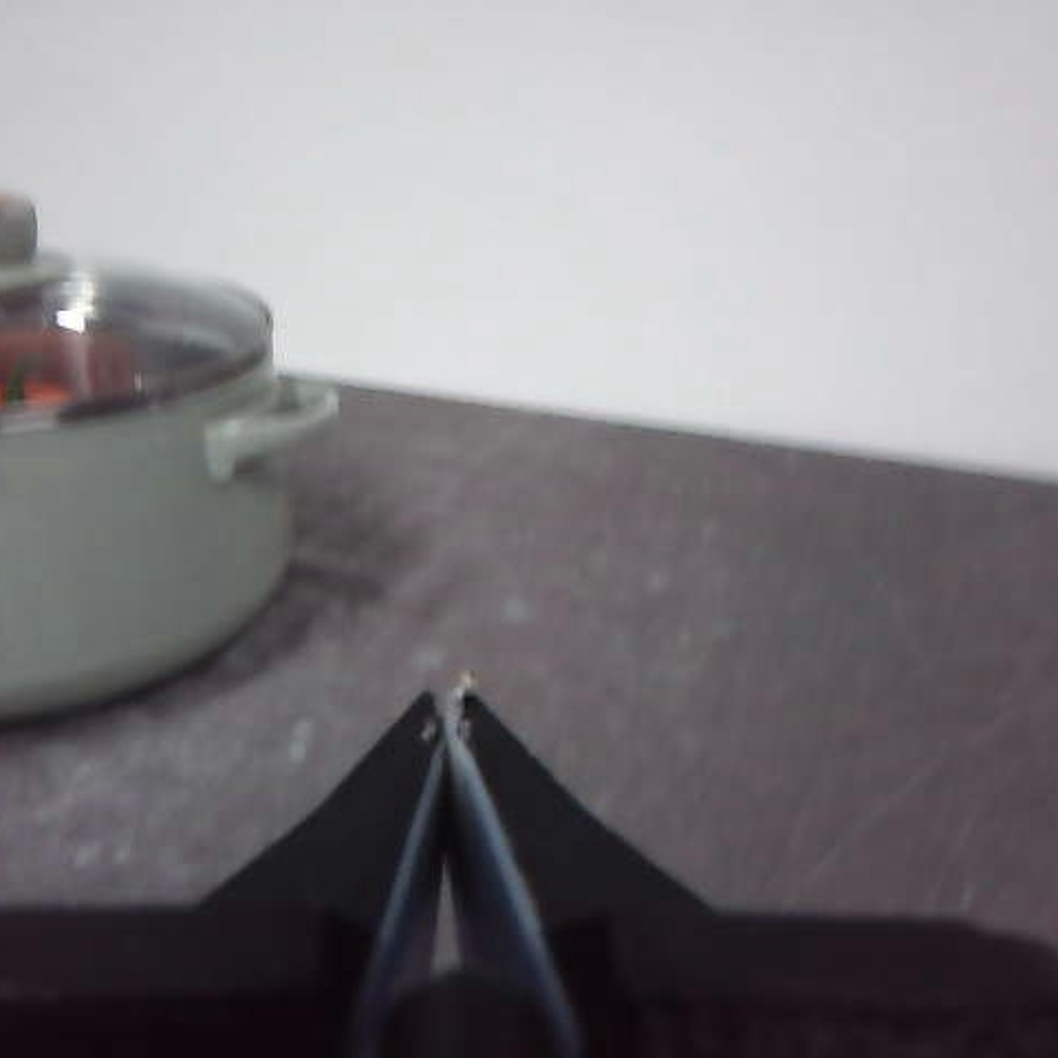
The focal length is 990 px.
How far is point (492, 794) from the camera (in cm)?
10.0
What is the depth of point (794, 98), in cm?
67.0
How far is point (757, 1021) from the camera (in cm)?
5.3
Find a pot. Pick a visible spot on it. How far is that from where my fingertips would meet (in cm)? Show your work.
Where the fingertips would meet: at (446, 717), depth: about 13.4 cm
Pot: at (12, 501), depth: about 34.8 cm
Ahead = object depth - fingertip depth = 34.8 - 13.4 = 21.4 cm
Right of the fingertips: about -15.2 cm
Down from the fingertips: about -3.4 cm
Distance = sqrt(ahead^2 + right^2 + down^2) = sqrt(21.4^2 + (-15.2)^2 + (-3.4)^2) = 26.5 cm
